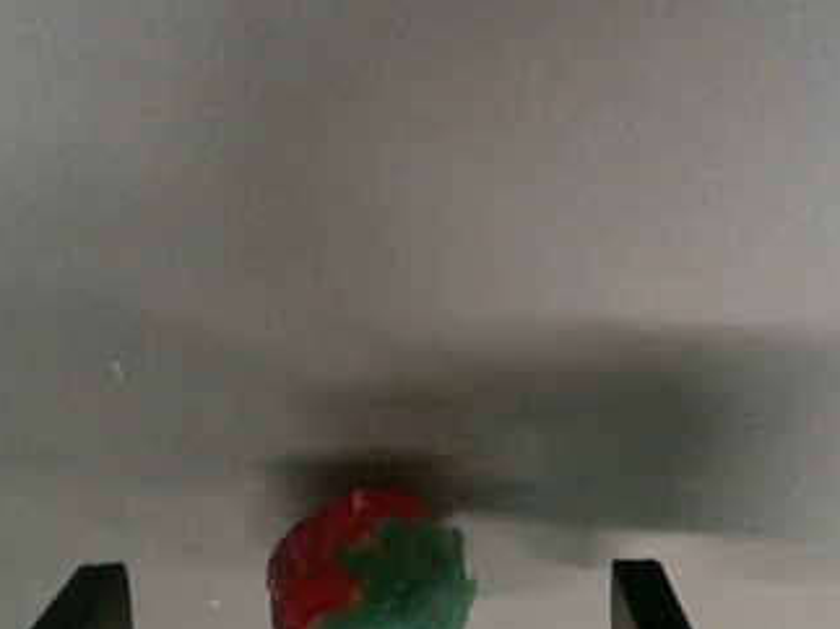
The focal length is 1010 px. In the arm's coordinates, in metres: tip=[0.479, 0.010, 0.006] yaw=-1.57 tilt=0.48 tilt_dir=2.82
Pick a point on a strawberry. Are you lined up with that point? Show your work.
Strawberry: pixel (370, 588)
Where the gripper would land: (371, 596)
Gap right in the picture: about 0.002 m
Gap up in the picture: about 0.014 m
Picture right, in the arm's axes = (cos(yaw), sin(yaw)) = (cos(-1.57), sin(-1.57)) = (0.001, -1.000)
Picture up, in the arm's axes = (-sin(yaw), cos(yaw)) = (1.000, 0.001)
Move = gap right * picture right + gap up * picture up = 0.002 * (0.001, -1.000) + 0.014 * (1.000, 0.001) = (0.014, -0.002) m
Goal = tip + move = (0.479, 0.010) + (0.014, -0.002) = (0.493, 0.008) m
Distance to move = sqrt(0.014^2 + (-0.002)^2) = 0.014 m
Lined up (within 0.02 m)? 0.014 < 0.02, so yes
